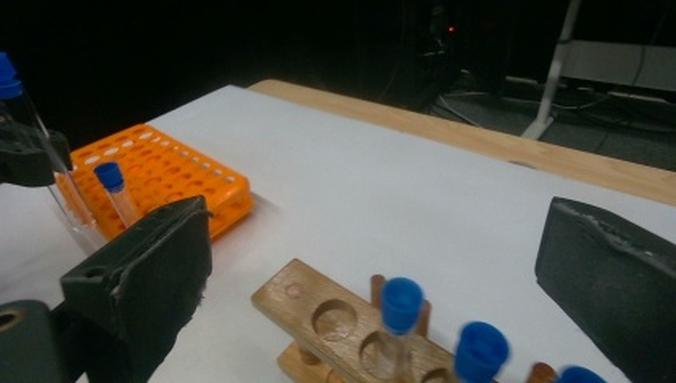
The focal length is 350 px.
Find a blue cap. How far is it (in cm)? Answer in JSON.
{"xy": [482, 351], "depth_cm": 11.3}
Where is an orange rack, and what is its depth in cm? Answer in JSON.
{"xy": [169, 173], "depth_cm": 37.1}
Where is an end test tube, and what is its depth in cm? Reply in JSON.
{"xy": [109, 173], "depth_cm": 24.8}
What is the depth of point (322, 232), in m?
0.342
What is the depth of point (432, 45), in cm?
184.9
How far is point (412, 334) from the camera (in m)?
0.141
